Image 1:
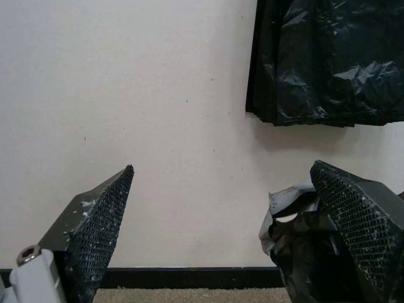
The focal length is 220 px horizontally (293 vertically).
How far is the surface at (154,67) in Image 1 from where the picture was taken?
53.2 cm.
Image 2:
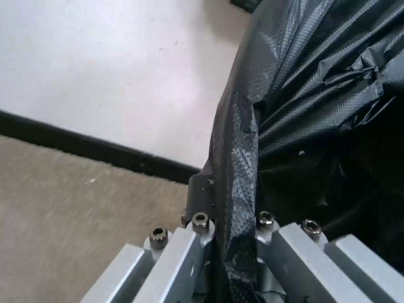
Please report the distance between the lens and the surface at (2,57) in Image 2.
41.7 cm.
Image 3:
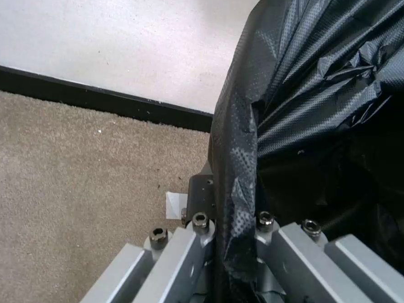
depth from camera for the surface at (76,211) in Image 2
48.3 cm.
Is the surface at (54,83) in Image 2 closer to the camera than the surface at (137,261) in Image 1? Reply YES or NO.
YES.
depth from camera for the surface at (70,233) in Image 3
42.0 cm.
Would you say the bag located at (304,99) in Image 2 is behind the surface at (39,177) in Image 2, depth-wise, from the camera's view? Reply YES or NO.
NO.
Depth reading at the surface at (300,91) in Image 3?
15.1 cm.
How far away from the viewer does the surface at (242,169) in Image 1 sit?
59.8 cm.
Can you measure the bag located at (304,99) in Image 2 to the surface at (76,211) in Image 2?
49.7 cm.
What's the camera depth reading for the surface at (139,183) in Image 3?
51.0 cm.
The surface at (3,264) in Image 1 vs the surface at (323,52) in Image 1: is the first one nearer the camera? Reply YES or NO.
NO.
